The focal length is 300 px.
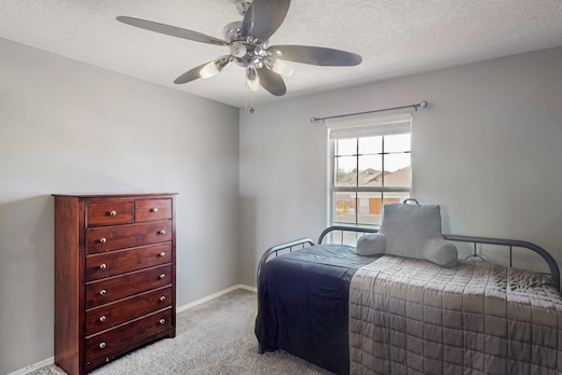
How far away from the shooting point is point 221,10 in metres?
1.78

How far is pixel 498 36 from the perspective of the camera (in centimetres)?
211

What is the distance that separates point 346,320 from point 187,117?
2.64 meters

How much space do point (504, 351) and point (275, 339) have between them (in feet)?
5.01

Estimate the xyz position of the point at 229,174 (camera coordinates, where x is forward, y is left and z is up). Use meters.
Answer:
(3.97, 0.68, 0.18)

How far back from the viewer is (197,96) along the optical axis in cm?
354

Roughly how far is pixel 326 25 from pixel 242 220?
8.93ft

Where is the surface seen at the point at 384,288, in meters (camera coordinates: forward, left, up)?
(1.91, -0.65, -0.63)

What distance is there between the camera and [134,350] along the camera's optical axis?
2521 millimetres

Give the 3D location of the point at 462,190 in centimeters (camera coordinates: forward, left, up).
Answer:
(262, -157, -2)

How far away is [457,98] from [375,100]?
0.73 meters

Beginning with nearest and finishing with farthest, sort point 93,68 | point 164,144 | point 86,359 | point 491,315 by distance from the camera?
point 491,315, point 86,359, point 93,68, point 164,144

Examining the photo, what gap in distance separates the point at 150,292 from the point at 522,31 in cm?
343

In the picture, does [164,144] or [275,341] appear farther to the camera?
[164,144]

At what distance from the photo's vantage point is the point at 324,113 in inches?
134

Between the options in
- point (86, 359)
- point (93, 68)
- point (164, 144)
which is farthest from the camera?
point (164, 144)

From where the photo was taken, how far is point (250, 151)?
3.98m

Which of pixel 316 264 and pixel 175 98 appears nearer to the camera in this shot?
pixel 316 264

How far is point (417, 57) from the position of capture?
2468 mm

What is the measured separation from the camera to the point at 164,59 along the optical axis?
2.51 meters

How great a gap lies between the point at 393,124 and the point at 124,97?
8.53ft

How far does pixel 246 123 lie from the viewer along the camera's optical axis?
4.03 meters

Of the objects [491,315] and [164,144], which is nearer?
[491,315]
